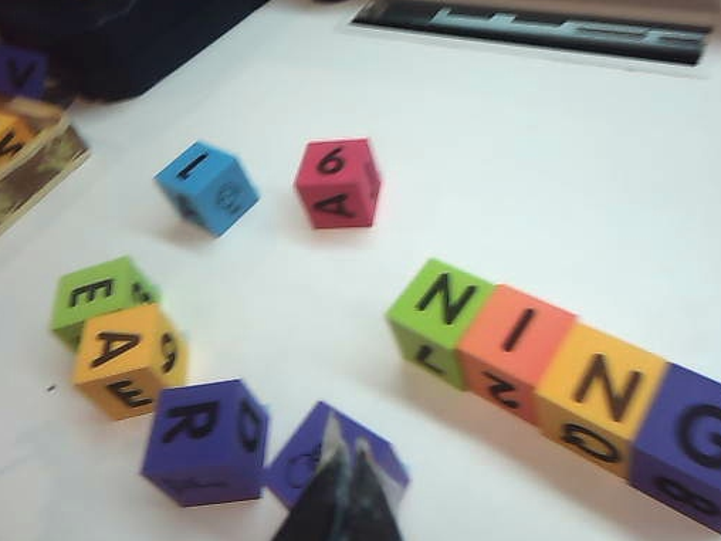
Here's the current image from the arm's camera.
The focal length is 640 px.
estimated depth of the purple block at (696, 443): 30.4 centimeters.
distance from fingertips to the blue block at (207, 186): 44.9 centimeters.
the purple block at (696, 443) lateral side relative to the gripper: Right.
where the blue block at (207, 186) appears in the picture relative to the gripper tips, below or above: Above.
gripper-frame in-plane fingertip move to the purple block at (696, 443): 14.0 centimeters to the right, 16.9 centimeters down.
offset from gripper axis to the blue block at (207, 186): 16.0 centimeters to the left, 16.9 centimeters down.
